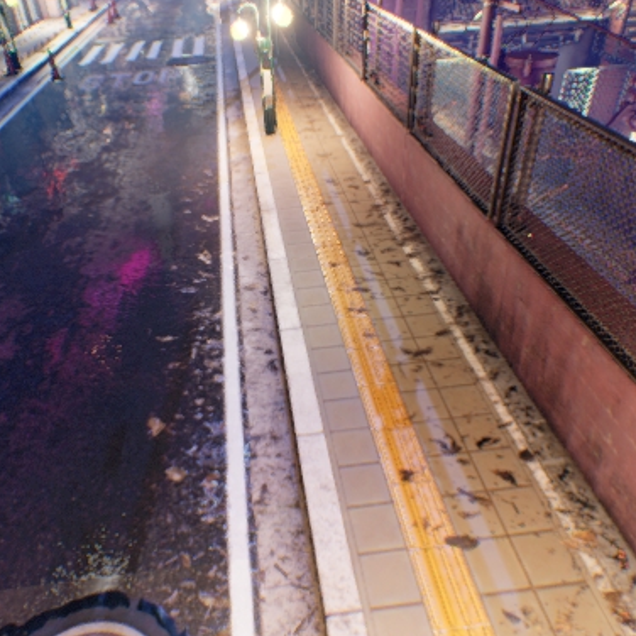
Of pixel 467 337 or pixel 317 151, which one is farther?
pixel 317 151

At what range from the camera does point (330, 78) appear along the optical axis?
38.7ft

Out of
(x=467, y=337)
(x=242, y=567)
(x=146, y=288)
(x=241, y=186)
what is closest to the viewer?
(x=242, y=567)

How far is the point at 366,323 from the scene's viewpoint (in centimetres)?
553

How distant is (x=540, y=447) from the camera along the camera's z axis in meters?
4.28

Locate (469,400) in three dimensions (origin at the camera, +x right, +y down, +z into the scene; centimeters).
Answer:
(125, 68, 470)

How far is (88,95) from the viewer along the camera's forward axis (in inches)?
545

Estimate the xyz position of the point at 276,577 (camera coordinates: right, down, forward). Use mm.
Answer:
(-293, 1737, 3684)

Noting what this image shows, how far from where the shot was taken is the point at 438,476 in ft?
13.4

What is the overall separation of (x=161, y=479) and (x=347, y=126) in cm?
804

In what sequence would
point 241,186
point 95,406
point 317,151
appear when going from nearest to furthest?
point 95,406 → point 241,186 → point 317,151

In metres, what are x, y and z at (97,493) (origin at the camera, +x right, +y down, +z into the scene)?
(-1.76, 1.38, 4.21)

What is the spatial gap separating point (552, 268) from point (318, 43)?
35.6ft

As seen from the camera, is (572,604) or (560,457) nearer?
(572,604)

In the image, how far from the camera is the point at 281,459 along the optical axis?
4447mm

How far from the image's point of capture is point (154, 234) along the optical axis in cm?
759

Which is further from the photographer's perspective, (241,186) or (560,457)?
(241,186)

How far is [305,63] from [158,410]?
498 inches

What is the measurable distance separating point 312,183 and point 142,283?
3.18 m

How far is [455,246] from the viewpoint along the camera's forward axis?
585 centimetres

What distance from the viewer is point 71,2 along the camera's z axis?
27.0 meters

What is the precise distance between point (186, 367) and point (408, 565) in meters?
2.82

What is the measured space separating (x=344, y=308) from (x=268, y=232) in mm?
1957
